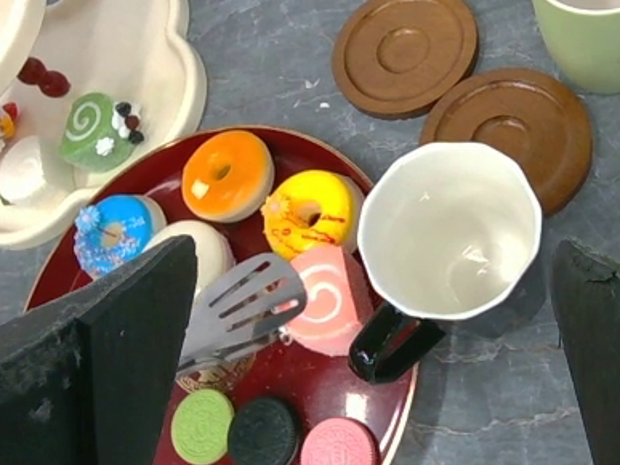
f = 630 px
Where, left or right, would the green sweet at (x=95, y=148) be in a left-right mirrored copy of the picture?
right
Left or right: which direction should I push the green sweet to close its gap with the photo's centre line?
right
